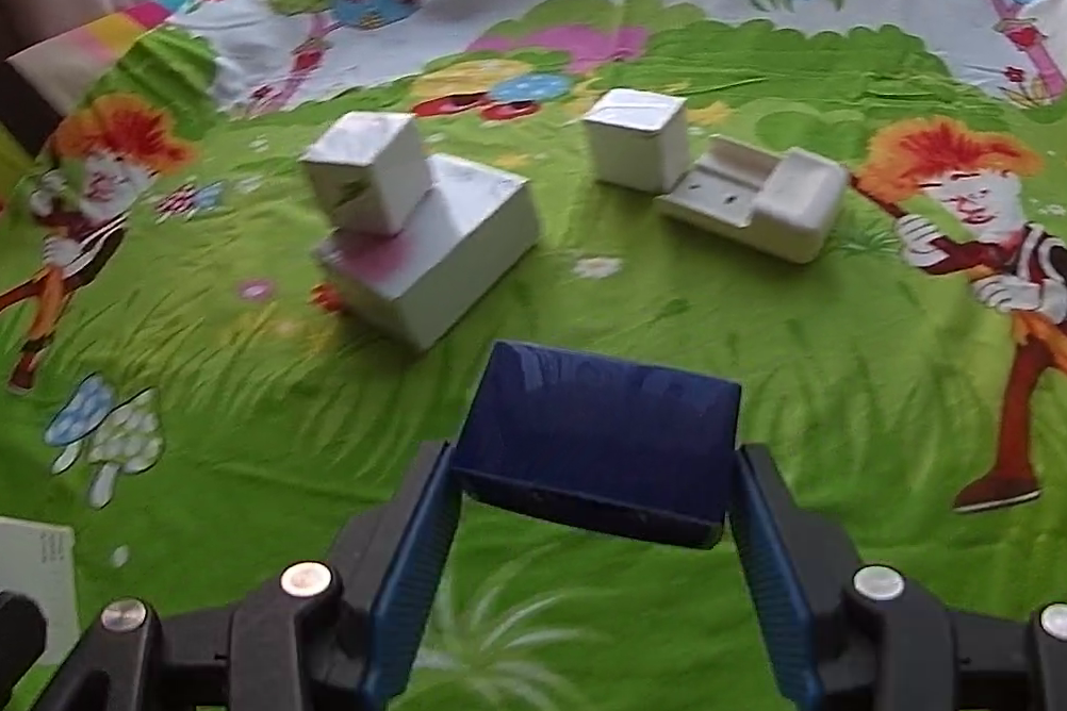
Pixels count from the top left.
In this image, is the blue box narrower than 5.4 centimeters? Yes
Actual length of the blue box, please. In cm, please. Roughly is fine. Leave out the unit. 5
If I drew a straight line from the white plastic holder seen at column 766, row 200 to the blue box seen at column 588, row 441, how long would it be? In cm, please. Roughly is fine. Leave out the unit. 21
